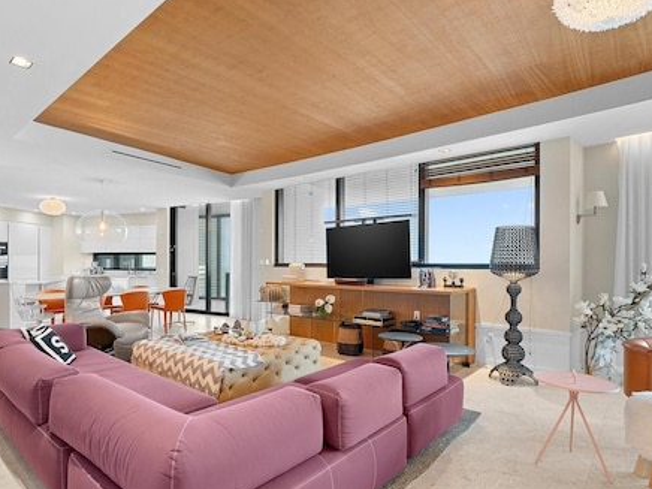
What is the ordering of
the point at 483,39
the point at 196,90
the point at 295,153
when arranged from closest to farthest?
the point at 483,39, the point at 196,90, the point at 295,153

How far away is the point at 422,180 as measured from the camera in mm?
5847

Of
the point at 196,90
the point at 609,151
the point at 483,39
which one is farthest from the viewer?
the point at 609,151

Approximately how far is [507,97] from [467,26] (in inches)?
61.6

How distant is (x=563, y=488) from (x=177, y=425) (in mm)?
2234

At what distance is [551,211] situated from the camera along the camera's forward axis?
4858mm

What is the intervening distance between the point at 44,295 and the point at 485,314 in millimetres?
6560

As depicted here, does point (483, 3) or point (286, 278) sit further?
point (286, 278)

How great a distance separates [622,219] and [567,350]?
5.08 ft

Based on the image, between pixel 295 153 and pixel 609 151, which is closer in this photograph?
pixel 609 151

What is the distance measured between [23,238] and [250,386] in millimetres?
9417

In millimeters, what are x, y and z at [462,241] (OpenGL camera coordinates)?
(1728, 21, -5553)

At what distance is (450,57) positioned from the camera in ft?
11.0

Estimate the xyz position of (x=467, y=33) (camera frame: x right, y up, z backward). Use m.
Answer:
(0.94, 1.43, -3.03)

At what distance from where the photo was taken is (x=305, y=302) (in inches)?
267

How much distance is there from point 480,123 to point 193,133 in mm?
3272

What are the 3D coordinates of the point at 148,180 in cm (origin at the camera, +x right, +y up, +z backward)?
(-298, 106, -665)

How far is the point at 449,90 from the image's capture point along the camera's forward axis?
157 inches

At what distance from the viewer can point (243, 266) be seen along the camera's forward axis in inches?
345

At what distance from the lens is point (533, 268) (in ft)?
14.6

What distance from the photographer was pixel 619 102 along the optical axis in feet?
12.9

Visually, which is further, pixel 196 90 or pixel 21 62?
pixel 196 90

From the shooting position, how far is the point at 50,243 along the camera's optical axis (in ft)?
33.8
